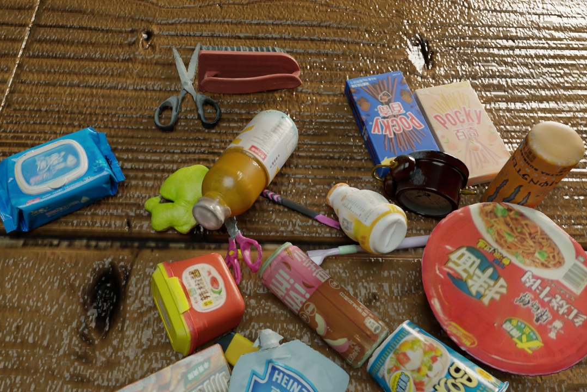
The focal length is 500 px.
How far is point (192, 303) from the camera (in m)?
0.501
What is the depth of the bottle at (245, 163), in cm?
60.3
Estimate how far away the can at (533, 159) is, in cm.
58.0
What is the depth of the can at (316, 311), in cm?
54.8
